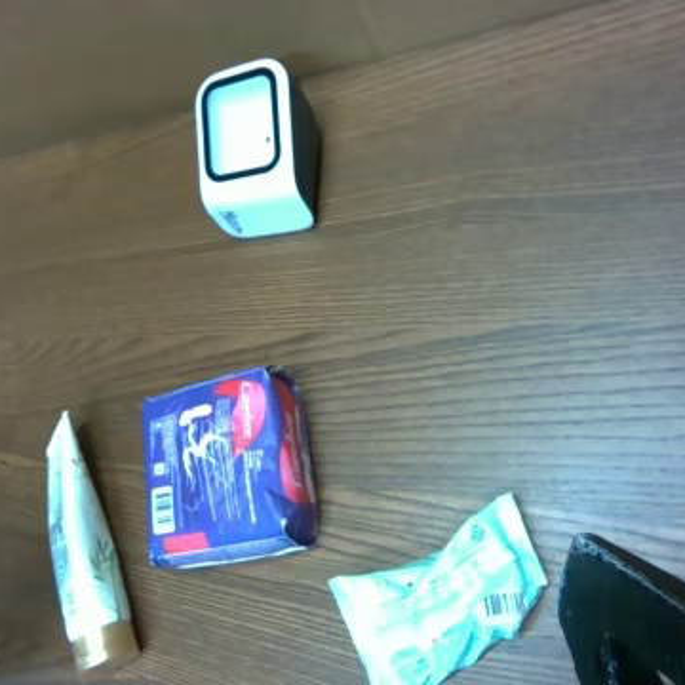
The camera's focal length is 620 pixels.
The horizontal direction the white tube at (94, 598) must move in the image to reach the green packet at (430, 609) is right.
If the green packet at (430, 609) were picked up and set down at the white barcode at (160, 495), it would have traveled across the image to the left.
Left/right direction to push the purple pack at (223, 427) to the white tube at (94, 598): left.
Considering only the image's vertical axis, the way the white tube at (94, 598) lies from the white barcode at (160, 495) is down.
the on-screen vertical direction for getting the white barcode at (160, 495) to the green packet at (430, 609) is down
